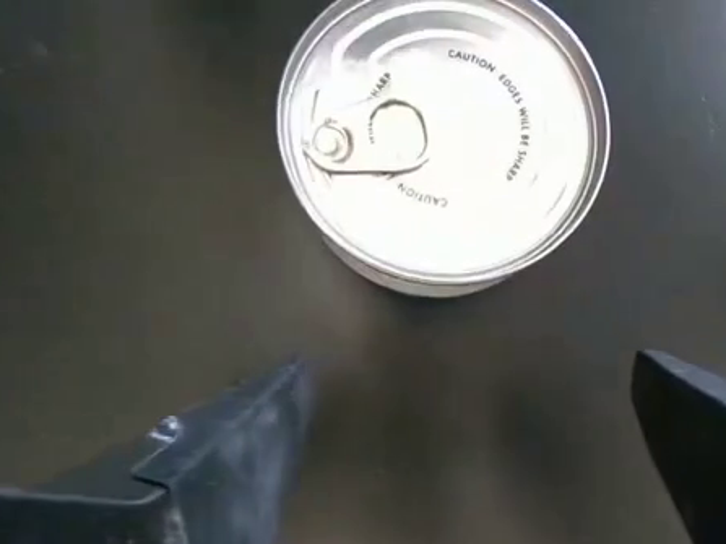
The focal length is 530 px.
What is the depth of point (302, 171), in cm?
12.1
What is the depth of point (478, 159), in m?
0.123
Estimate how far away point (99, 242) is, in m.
0.151
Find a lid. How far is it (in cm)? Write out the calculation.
Location: (444, 138)
Edges: (280, 148), (608, 148)
Size in pixels = 608 - 280 = 328 px
True size ~ 7.7 cm
Distance = focal length * true size / size in pixels = 530 * 7.7 / 328 = 12.4 cm
